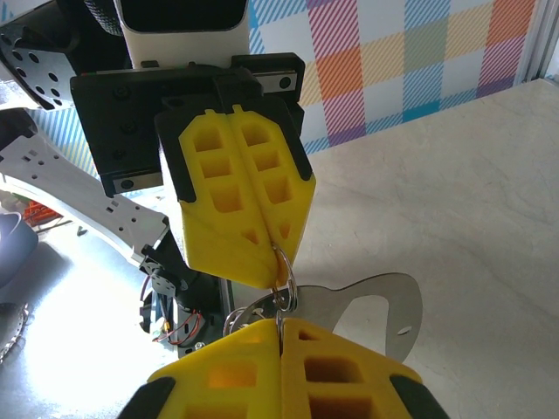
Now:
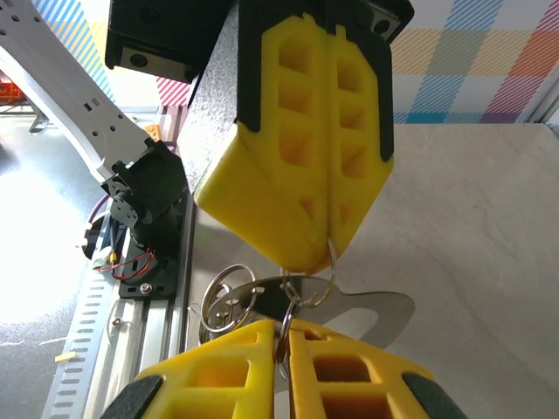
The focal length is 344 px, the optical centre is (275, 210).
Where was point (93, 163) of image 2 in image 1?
[127, 253]
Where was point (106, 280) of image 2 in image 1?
[165, 348]
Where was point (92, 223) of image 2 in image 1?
[143, 300]
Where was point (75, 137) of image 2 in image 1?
[107, 236]
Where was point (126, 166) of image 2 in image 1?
[153, 247]
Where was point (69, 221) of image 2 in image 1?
[124, 303]
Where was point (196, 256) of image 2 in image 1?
[238, 304]
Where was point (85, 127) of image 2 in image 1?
[111, 226]
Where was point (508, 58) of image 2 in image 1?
[479, 32]
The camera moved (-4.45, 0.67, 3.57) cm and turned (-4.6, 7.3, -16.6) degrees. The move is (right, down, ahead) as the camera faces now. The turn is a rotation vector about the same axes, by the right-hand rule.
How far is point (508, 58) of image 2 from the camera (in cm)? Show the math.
Match in image 1: (479, 32)
Lens distortion: small
With the camera's turn undone = (479, 32) rotated by (4.6, -7.3, 16.6) degrees = (474, 69)
Disparity in x = 474 - 508 = -34 px
Pixels from centre = 474 - 275 = 199 px
Depth = (focal length * move right - pixels from centre * move ahead) / disparity = (344 * (-4.45) - 199 * 3.57) / (-34) = (-1530.8 - 710.43) / (-34) = -2241.23 / (-34) = 65.9 cm
